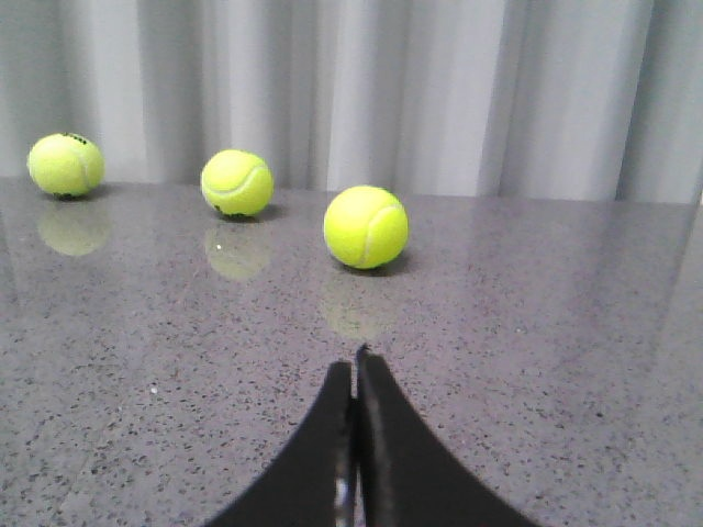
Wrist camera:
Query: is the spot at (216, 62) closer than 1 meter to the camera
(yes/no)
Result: Yes.
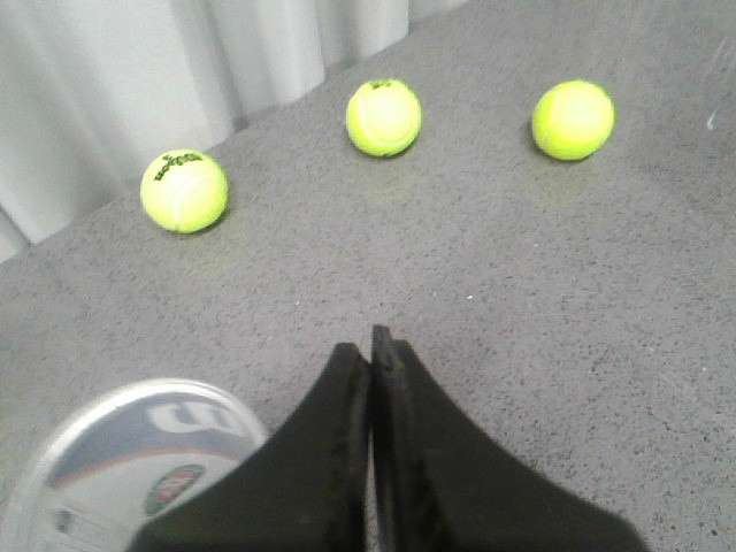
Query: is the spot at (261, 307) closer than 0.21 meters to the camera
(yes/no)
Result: No.
